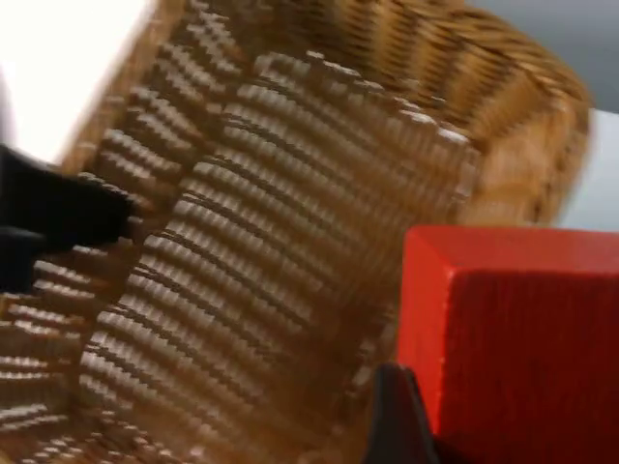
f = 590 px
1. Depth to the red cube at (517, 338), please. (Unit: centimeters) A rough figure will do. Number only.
9
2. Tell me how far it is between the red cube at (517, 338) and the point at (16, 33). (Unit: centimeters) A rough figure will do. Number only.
55
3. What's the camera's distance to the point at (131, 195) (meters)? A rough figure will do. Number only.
0.31
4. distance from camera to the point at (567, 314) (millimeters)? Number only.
91
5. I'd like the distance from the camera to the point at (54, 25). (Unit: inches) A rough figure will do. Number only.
20
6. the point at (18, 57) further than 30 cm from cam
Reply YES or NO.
YES.
